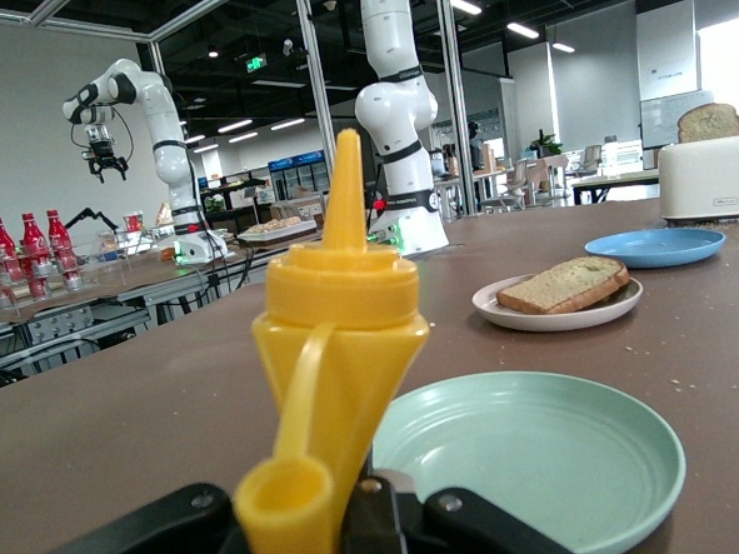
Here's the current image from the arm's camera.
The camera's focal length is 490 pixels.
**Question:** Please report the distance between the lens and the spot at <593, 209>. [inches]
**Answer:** 55.8 in

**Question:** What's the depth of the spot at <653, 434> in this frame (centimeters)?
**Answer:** 28.8 cm

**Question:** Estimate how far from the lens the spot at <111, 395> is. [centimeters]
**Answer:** 57.1 cm

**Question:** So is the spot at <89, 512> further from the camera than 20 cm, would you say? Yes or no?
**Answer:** yes

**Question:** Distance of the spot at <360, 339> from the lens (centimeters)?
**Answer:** 11.5 cm

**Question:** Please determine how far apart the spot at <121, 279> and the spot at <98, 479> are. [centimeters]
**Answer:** 144.8 cm

